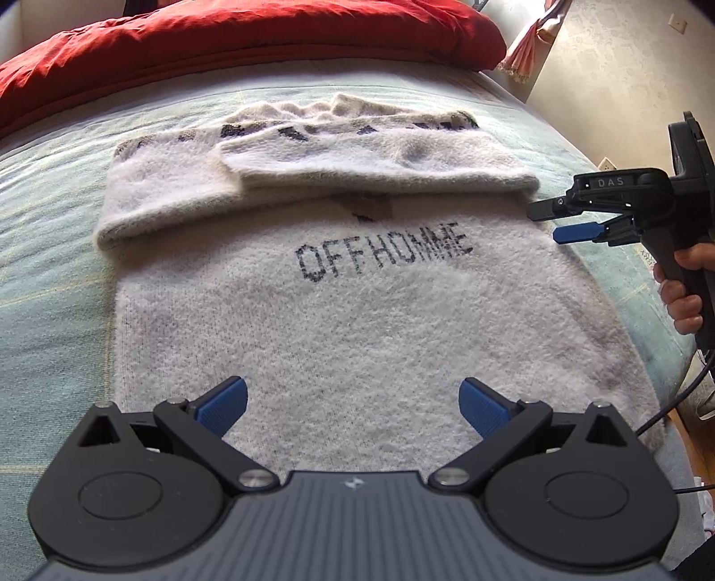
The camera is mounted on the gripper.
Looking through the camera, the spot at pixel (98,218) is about 25.1 centimeters away.
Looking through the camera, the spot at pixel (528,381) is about 22.0 centimeters away.
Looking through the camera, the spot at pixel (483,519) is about 4.7 centimeters away.
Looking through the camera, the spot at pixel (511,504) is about 4.8 centimeters away.
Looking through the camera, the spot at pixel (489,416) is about 10.9 centimeters away.
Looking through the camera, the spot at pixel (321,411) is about 18.4 centimeters away.
